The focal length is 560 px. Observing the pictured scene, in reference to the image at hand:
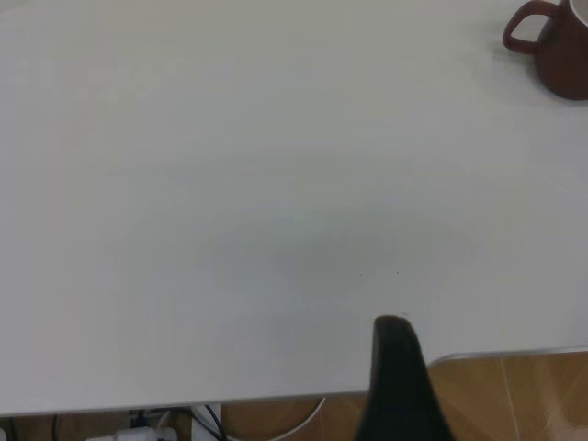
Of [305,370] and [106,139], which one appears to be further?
[106,139]

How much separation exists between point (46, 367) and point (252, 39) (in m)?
0.367

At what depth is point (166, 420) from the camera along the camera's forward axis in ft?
4.344

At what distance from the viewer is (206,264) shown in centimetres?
48.5

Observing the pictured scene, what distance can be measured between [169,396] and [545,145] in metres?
0.400

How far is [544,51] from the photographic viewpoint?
1.733 feet

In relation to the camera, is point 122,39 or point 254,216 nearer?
point 254,216

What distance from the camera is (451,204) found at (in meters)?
0.506

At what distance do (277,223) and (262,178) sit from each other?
0.048 meters

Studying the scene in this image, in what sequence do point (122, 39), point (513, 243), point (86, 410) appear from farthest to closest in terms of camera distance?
point (122, 39), point (513, 243), point (86, 410)

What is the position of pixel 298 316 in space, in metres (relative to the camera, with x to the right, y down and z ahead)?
(-0.002, 0.074, 0.465)

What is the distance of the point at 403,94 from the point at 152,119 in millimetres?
246

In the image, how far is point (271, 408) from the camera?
131.5 cm

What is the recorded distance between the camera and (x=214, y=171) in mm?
522

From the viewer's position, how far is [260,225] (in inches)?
19.65

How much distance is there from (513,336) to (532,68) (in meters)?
0.276

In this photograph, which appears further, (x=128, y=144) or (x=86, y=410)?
(x=128, y=144)

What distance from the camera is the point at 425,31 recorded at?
0.587 meters

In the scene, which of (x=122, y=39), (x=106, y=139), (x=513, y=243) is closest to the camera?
(x=513, y=243)

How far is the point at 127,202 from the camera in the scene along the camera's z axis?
1.673 ft

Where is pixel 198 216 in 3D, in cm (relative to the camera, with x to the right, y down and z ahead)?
(-9.1, -1.0, 50.4)

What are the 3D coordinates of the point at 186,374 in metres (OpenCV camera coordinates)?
(-0.090, 0.117, 0.448)

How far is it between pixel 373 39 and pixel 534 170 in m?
0.209
